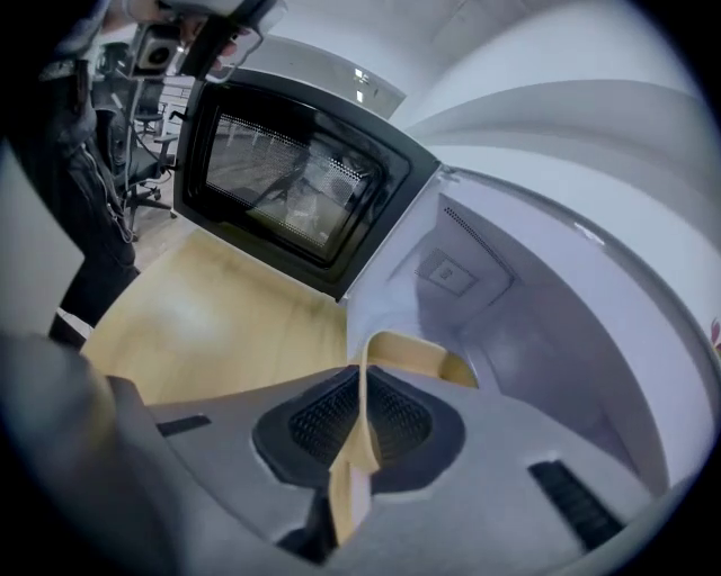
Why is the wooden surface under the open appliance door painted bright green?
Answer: It isn't green; the surface is a light tan wood colour.
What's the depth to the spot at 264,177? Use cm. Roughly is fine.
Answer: around 18 cm
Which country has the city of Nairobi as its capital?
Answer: Nairobi is the capital of Kenya.
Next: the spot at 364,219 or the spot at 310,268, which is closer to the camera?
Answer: the spot at 364,219
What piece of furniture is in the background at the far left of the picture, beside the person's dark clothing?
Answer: It is an office chair.
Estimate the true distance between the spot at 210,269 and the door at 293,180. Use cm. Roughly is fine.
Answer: around 17 cm
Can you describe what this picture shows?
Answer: A fisheye view shows a gripper holding a pale yellow item by its rim at an open microwave on a light wooden surface, with a person in dark clothes on the left.
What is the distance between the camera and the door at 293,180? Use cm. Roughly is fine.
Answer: around 18 cm
